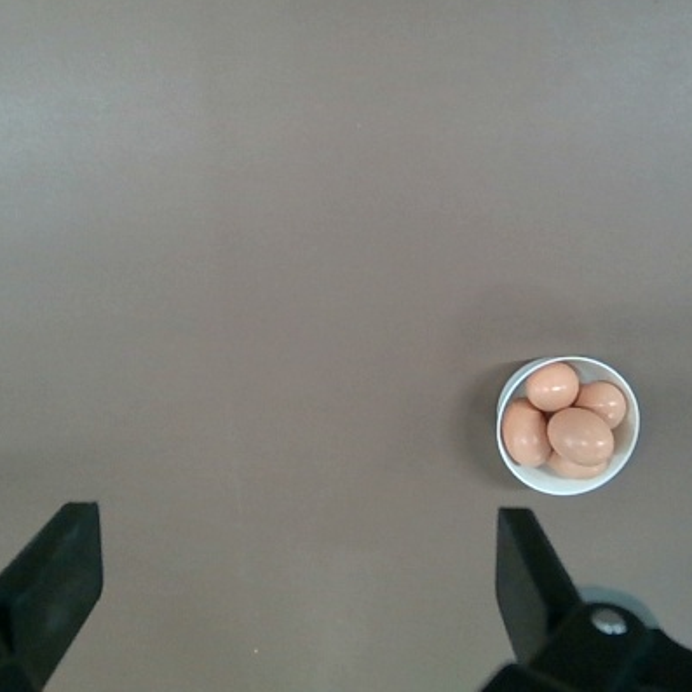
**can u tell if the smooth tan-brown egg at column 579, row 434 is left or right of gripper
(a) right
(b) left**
a

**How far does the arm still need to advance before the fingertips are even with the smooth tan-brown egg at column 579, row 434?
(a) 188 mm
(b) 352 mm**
b

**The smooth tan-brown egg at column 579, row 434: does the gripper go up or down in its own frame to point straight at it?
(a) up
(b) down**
b

